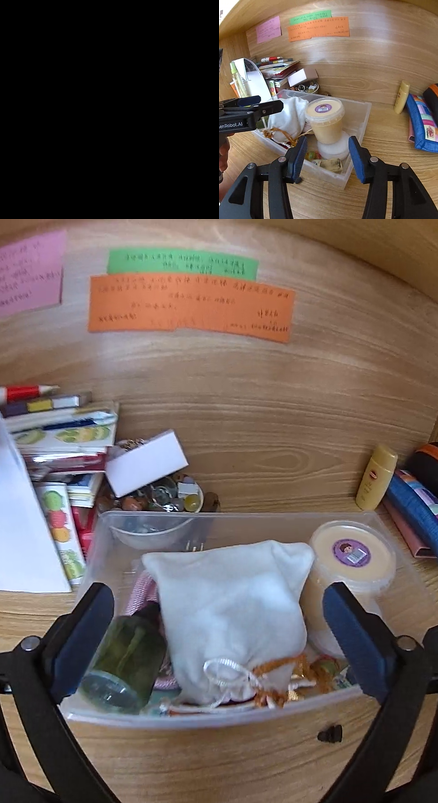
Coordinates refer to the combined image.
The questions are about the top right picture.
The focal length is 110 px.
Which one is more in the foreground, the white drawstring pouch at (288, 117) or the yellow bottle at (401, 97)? The white drawstring pouch is nearer the lens.
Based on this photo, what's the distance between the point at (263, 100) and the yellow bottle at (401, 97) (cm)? Around 45.2 centimetres.
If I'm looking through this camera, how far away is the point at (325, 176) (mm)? Depth: 124 millimetres.
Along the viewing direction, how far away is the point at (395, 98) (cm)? Around 31.3 centimetres.
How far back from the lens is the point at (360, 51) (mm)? Its depth is about 270 millimetres.
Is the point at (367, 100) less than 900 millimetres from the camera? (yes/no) yes
